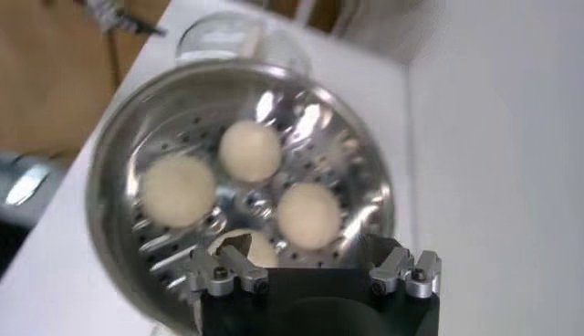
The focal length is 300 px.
Q1. Find the distance between point 100,109 and point 251,314. (in centimeters)
A1. Approximately 145.5 cm.

Q2. I'm wondering how far point 325,64 is from point 181,222. (in centimeters)
A2. Approximately 55.5 cm.

Q3. Tell me the distance between the camera and point 325,64. (in centimeters)
A3. Approximately 72.1 cm.

Q4. If you measured straight from point 356,323 to point 114,220 with a ruler, what would you get in centimeters?
A4. Approximately 25.5 cm.

Q5. Taking point 356,323 as the closer one, how much farther is point 100,109 in centimeters?
A5. Approximately 116.1 cm.

